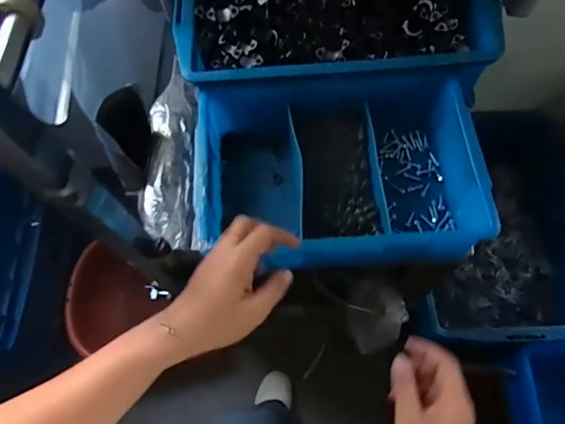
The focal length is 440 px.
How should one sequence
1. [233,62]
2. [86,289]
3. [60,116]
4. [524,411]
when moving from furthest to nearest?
[86,289], [524,411], [233,62], [60,116]

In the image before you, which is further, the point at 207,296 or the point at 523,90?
the point at 523,90

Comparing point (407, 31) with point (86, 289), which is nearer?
point (407, 31)

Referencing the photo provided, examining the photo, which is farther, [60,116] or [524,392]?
[524,392]

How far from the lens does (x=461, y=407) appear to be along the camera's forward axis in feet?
1.24

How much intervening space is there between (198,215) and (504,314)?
3.552 ft

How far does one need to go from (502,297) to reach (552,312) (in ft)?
0.43

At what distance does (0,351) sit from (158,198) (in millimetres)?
792

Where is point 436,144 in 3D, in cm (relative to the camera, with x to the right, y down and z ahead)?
(22.1, -9.7, 62.6)

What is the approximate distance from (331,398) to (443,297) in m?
0.45

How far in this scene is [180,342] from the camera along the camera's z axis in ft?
1.14

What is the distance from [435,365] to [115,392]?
0.934 feet

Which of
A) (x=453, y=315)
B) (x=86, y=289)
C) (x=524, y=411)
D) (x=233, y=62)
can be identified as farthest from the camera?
(x=86, y=289)

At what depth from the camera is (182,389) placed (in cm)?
133.1

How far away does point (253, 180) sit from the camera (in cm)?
63.6

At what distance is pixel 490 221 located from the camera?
498 mm

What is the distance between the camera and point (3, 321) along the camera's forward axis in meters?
1.06

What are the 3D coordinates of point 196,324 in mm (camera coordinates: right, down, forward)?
(-70, 91, 354)

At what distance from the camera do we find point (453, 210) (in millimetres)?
590

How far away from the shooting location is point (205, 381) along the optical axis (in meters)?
1.35

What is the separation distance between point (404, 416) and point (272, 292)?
16.0 centimetres

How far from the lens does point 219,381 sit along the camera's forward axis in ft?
4.45

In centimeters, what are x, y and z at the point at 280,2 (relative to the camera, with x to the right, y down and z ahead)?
(-0.3, -30.8, 64.2)
